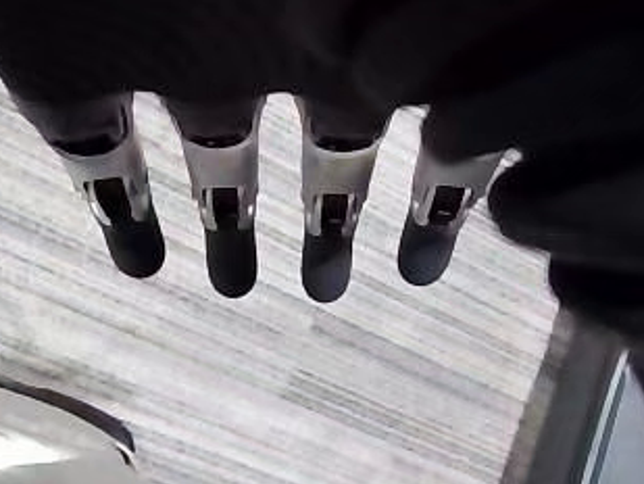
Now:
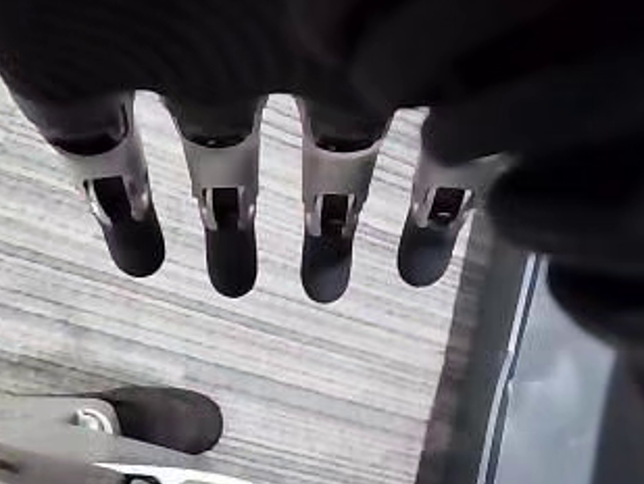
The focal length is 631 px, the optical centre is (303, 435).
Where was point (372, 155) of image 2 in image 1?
on the gripper
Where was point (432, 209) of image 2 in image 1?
on the gripper
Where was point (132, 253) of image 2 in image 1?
on the gripper
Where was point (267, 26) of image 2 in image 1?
on the gripper
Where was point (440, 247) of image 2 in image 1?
on the gripper
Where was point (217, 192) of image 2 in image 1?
on the gripper
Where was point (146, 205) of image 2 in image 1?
on the gripper
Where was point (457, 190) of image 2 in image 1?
on the gripper
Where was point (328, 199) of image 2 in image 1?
on the gripper
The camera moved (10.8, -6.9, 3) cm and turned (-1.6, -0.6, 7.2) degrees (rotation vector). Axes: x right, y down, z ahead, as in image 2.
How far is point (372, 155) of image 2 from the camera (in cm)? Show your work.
Same point in image 1: it moves with the camera, so can't triangulate
Depth ≈ 13.5 cm
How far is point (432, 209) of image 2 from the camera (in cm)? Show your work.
Same point in image 1: it moves with the camera, so can't triangulate
Depth ≈ 14.2 cm
